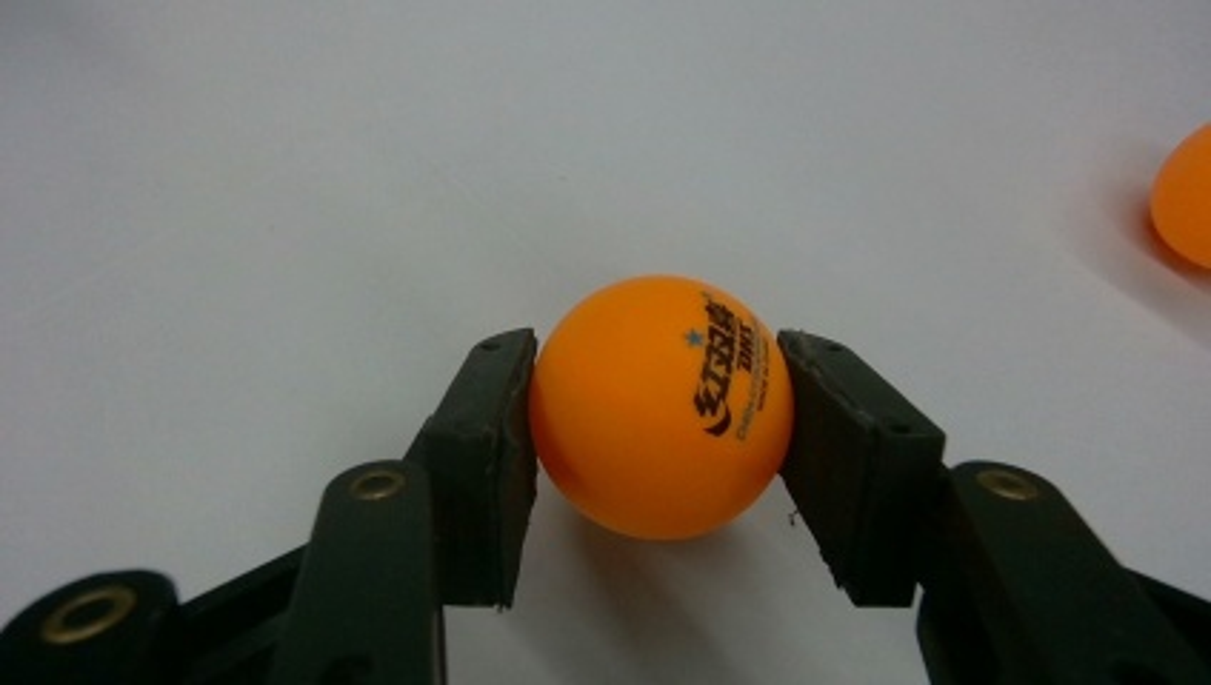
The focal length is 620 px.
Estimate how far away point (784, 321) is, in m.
0.147
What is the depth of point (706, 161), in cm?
16.6
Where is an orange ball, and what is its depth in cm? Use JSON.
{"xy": [661, 406], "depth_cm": 6.6}
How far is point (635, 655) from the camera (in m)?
0.113
